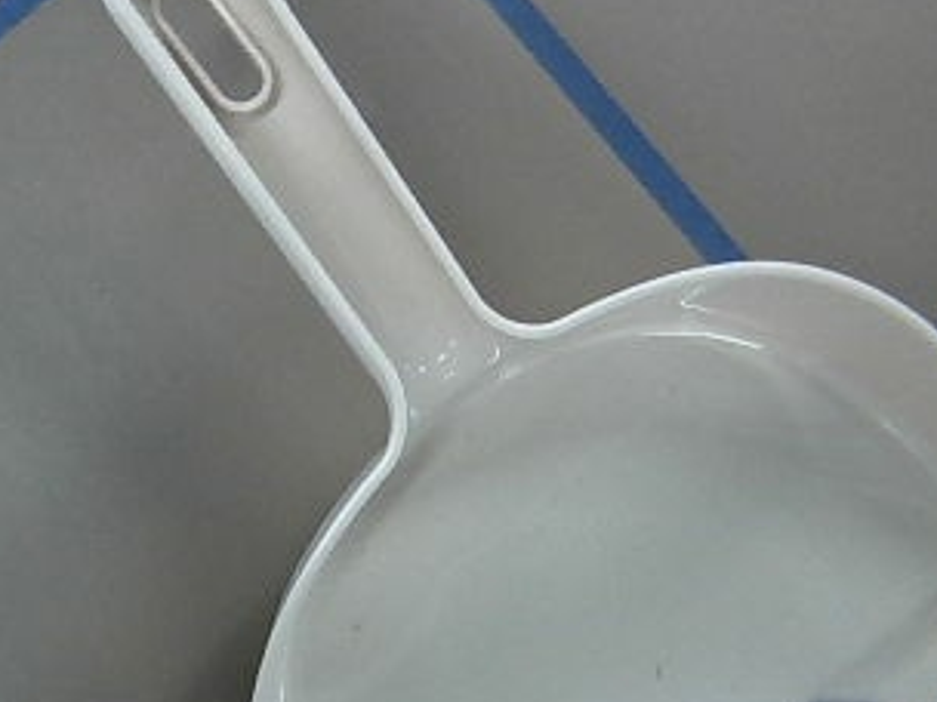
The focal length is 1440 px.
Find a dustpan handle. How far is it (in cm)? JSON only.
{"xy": [349, 263], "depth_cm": 33.3}
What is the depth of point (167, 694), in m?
0.387
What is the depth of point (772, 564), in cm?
39.8
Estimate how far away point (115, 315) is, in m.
0.388
